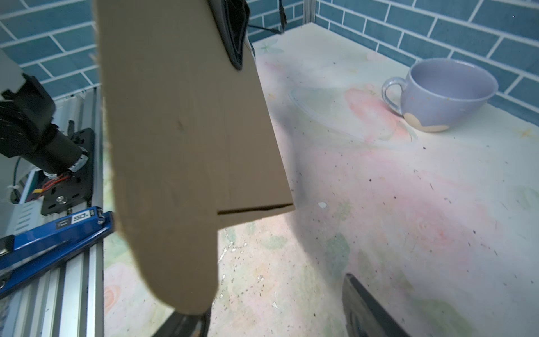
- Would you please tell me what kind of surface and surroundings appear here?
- It is a white tabletop with faint pink and green stains, set against blue brick-style tiles with pale grout lines.
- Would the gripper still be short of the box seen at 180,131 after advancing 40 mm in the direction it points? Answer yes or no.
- No
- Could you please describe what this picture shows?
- A brown cardboard object is held up close to the camera above a stained white surface, with a lavender mug near a blue tiled wall and a metal frame, a blue clamp-like tool and some black equipment at the left.
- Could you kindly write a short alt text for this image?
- Wrist-camera view of a brown cardboard piece above a stained white tabletop, with a lavender mug in the background.
